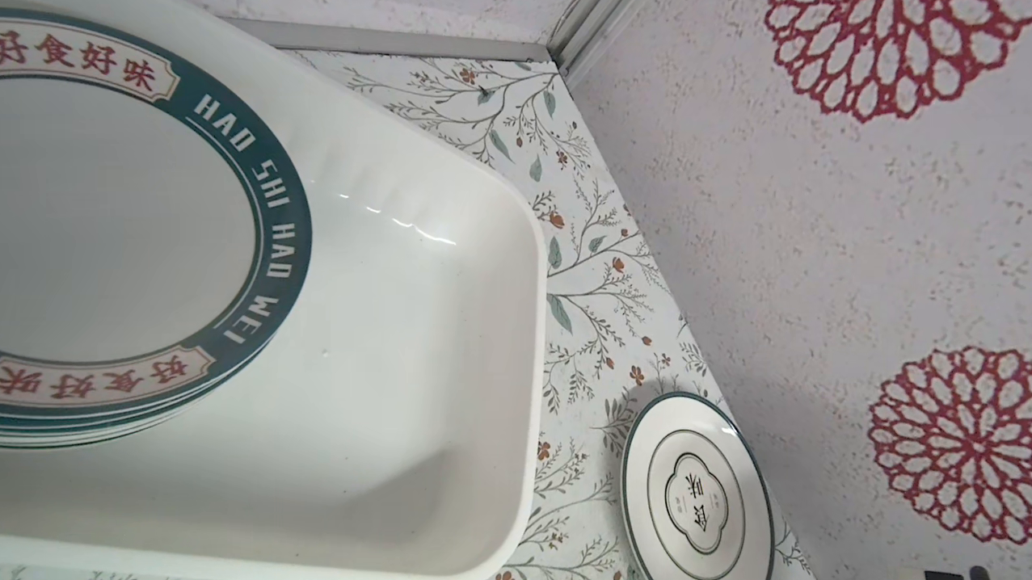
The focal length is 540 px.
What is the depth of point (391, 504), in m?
0.310
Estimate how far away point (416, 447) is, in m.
0.330
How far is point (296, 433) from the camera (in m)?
0.294
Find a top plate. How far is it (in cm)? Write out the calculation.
Pixel: (78, 230)
Edges: (75, 19), (75, 417)
Size in the image = 417 - 19 = 398 px
Actual size ≈ 17.6 cm
Distance from the camera = focal length × actual size / size in the image = 540 × 17.6 / 398 = 23.9 cm
